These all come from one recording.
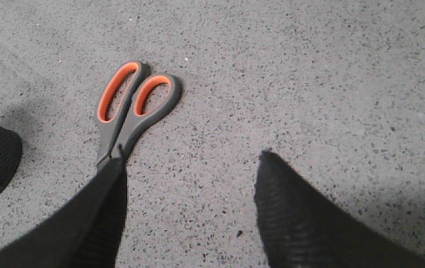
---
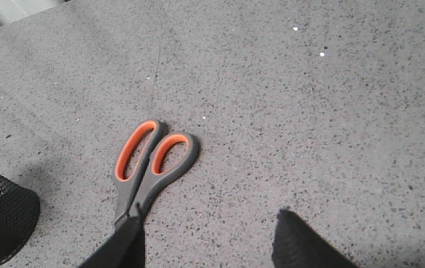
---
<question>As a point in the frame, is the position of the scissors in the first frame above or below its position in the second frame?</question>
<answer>above</answer>
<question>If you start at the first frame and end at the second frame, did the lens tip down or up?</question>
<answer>up</answer>
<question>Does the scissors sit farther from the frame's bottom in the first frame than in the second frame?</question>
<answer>yes</answer>
